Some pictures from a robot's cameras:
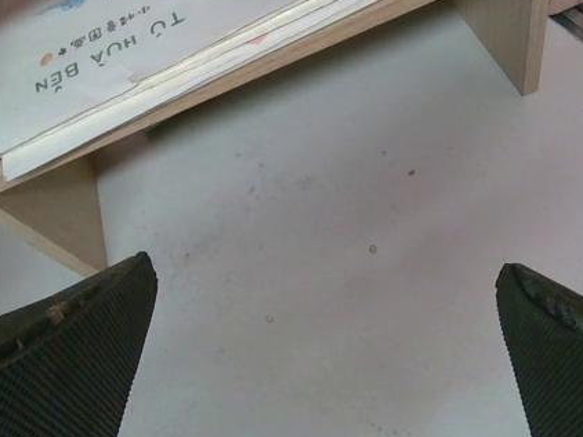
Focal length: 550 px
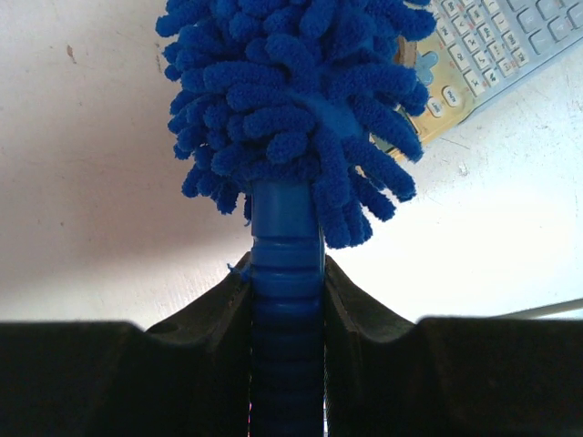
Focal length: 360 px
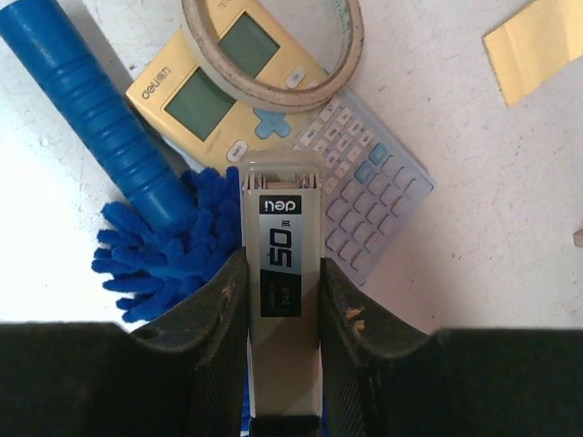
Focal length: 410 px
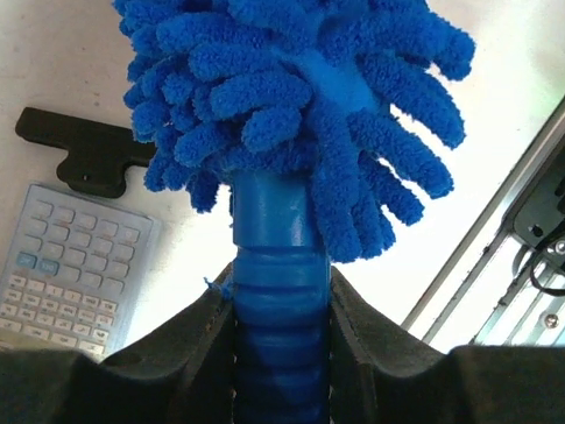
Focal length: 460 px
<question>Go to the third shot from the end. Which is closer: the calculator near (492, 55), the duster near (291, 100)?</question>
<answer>duster</answer>
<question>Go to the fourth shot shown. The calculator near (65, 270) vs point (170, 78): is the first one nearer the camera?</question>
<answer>Nope</answer>
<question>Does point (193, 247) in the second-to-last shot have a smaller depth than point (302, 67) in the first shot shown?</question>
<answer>Yep</answer>
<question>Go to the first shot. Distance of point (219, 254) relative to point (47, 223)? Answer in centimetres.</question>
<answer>10.6</answer>
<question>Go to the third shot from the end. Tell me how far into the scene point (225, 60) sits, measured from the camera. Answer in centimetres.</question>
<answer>11.0</answer>
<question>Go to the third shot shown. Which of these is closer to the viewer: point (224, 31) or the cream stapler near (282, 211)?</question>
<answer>cream stapler near (282, 211)</answer>
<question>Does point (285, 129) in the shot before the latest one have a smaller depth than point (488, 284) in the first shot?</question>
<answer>Yep</answer>
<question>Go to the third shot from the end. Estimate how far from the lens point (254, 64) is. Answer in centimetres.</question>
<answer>10.2</answer>
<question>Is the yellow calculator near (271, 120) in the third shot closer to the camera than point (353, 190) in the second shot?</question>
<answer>Nope</answer>
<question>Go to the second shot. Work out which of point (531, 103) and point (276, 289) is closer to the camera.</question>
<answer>point (276, 289)</answer>
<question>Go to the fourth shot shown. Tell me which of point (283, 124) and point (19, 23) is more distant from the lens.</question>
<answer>point (19, 23)</answer>
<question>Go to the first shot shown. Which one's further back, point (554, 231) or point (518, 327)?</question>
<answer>point (554, 231)</answer>
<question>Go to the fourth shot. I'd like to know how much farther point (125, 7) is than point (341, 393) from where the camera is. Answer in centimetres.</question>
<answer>2.5</answer>
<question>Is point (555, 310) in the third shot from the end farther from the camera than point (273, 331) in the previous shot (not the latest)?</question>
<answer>Yep</answer>
